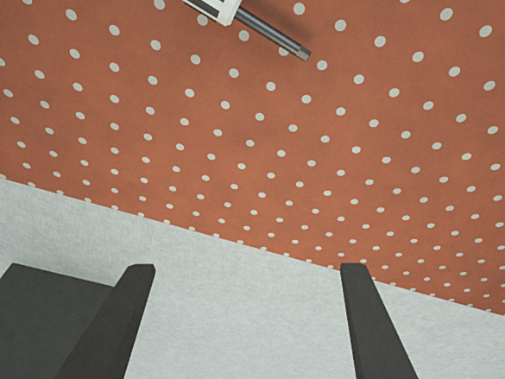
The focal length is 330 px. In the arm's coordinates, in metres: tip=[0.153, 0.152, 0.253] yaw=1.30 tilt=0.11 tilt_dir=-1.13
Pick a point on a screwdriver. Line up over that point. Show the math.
Screwdriver: at (226, 7)
Spot straight below the gripper: (291, 14)
Gap right in the image ~ -0.045 m
Gap up in the image ~ 0.012 m
Image right, in the arm's axes = (cos(yaw), sin(yaw)) = (cos(1.30), sin(1.30)) = (0.267, 0.964)
Image up, in the arm's axes = (-sin(yaw), cos(yaw)) = (-0.964, 0.267)
Move = gap right * image right + gap up * image up = -0.045 * (0.267, 0.964) + 0.012 * (-0.964, 0.267) = (-0.024, -0.040) m
New position = tip + move = (0.153, 0.152) + (-0.024, -0.040) = (0.129, 0.112) m
Length of the move = sqrt((-0.024)**2 + (-0.040)**2) = 0.047 m
Lined up already (within 0.02 m)? 0.047 >= 0.02, so no
